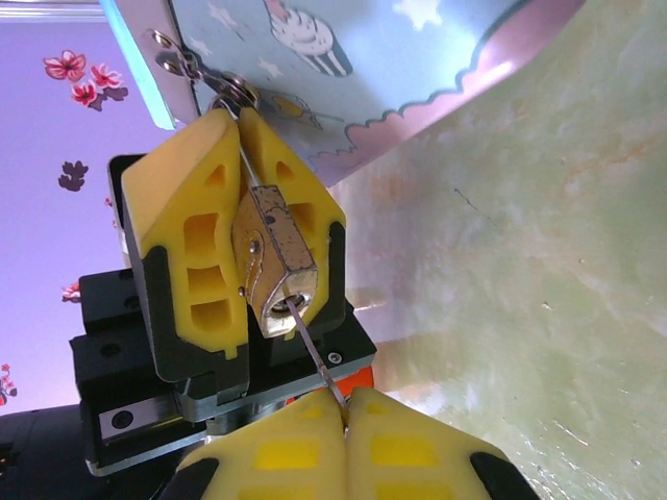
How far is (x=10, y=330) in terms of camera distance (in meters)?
0.70

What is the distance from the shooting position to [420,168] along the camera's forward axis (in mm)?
250

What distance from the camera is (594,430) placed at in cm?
14.2

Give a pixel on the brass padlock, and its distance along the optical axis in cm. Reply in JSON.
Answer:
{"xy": [276, 255], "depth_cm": 8.5}

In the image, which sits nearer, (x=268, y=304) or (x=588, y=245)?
(x=268, y=304)

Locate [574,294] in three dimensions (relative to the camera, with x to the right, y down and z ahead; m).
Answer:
(0.085, 0.016, 0.144)

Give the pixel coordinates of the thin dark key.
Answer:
(314,349)

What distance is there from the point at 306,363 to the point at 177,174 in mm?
74

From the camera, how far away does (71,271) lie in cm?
72.3

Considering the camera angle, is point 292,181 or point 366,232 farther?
point 366,232

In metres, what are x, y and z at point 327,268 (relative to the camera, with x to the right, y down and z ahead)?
(-0.003, 0.005, 0.120)

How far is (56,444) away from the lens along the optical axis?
0.562 feet

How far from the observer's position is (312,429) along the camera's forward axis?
0.237 ft

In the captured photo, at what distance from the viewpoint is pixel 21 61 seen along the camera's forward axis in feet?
2.35

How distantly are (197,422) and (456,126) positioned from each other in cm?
17.5

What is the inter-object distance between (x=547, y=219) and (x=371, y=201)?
0.21 m

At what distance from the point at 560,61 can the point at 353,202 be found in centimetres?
27.0

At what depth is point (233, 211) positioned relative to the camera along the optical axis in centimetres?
10.2

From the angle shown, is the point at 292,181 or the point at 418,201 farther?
the point at 418,201
